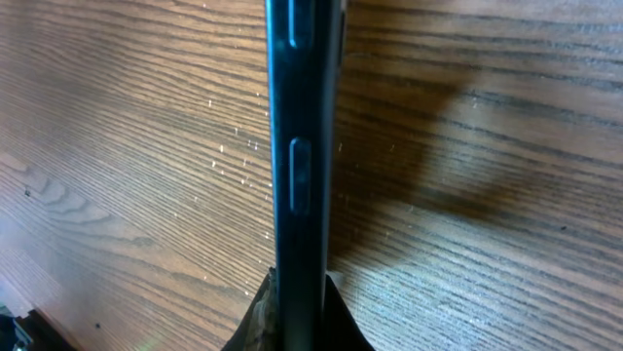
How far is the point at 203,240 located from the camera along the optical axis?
182 millimetres

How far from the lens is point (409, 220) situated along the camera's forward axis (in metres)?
0.118

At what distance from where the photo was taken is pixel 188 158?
17.2 centimetres

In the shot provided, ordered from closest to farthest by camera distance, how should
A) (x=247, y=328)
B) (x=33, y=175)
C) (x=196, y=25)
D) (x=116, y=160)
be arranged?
(x=247, y=328) → (x=196, y=25) → (x=116, y=160) → (x=33, y=175)

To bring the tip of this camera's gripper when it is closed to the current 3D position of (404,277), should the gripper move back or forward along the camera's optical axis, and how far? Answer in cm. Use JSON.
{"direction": "forward", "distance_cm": 2.9}

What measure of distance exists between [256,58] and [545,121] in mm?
107

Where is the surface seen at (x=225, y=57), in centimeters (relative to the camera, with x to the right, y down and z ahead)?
(-3.8, -5.3, 14.3)

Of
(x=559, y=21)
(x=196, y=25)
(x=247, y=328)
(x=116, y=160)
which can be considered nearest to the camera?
(x=247, y=328)

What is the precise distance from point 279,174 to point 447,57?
0.251 feet

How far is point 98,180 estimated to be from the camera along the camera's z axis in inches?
9.01

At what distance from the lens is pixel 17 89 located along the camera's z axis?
0.263 meters

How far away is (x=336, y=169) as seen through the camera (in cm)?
12.8

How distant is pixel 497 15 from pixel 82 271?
350 millimetres

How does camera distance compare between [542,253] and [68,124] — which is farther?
[68,124]

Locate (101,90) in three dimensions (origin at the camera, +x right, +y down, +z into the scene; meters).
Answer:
(-0.132, -0.053, 0.200)

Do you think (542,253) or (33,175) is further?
(33,175)

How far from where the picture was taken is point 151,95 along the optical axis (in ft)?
0.578

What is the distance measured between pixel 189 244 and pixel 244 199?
5.9 centimetres

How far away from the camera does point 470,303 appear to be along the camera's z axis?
113 mm

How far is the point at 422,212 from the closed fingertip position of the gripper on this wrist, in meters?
0.050

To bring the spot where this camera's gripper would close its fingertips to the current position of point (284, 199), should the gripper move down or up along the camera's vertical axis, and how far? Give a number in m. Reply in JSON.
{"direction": "up", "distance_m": 0.031}

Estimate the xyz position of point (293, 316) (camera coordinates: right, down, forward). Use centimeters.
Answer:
(-0.3, 2.9, 6.5)

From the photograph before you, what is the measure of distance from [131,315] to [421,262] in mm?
241

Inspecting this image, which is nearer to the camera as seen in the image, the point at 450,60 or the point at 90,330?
the point at 450,60

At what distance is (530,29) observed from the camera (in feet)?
0.286

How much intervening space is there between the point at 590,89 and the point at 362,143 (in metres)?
0.067

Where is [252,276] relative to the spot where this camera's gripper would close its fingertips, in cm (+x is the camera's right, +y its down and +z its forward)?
(-3.0, 2.0, 7.3)
